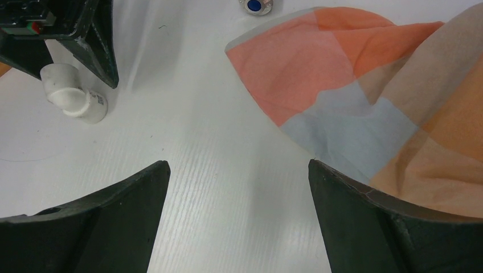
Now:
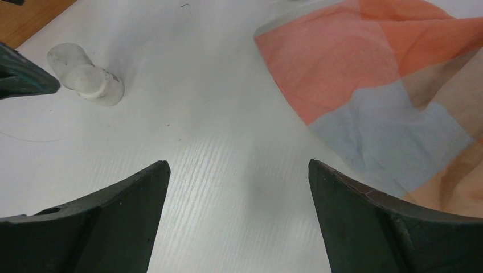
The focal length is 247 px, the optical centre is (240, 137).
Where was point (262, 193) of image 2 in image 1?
[242, 193]
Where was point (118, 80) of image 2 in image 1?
[101, 98]
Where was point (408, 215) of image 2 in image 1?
on the gripper
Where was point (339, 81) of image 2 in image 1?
[304, 85]
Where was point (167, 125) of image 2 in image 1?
[150, 137]
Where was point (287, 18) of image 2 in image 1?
[254, 33]
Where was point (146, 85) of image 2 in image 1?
[129, 100]
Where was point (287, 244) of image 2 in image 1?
[269, 240]
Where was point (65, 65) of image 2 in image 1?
[50, 86]
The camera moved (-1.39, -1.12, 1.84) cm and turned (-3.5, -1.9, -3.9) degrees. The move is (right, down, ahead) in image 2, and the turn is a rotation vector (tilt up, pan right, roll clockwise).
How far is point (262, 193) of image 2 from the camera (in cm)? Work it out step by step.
Same point in image 1: (242, 193)
Lens distortion: small
With the camera's turn undone = (242, 193) rotated by (3.5, 1.9, 3.9) degrees = (247, 178)
Parallax in x = 247 − 262 = -15 px
Pixels from centre = 247 − 240 = 7 px
Depth = (focal length × move right − pixels from centre × move ahead) ÷ parallax = (247 × (-1.39) − 7 × 1.84) ÷ (-15) = (-343.33 − 12.88) ÷ (-15) = -356.21 ÷ (-15) = 23.7 cm
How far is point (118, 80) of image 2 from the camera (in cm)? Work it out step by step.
Same point in image 1: (101, 98)
Lens distortion: small
With the camera's turn undone = (101, 98) rotated by (3.5, 1.9, 3.9) degrees = (113, 74)
Parallax in y = 74 − 80 = -6 px, too small to triangulate
Estimated depth ≈ 26.6 cm
